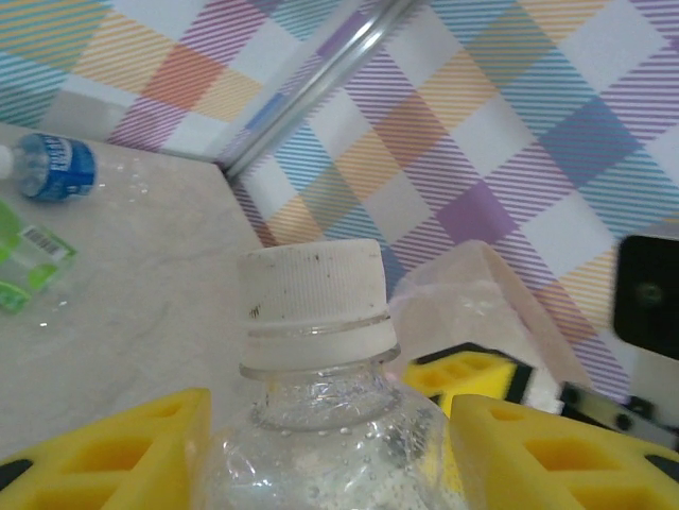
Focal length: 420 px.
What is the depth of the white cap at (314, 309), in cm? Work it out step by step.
Actual size ≈ 2.3 cm
Opposite edges: (307, 244), (321, 367)
Apparent size = sqrt((321 - 307)^2 + (367 - 244)^2) = 124 px
Distance = focal length * actual size / apparent size = 420 * 2.3 / 124 = 7.8 cm
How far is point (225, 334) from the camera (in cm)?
51.6
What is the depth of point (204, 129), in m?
0.66
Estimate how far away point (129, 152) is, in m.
0.57
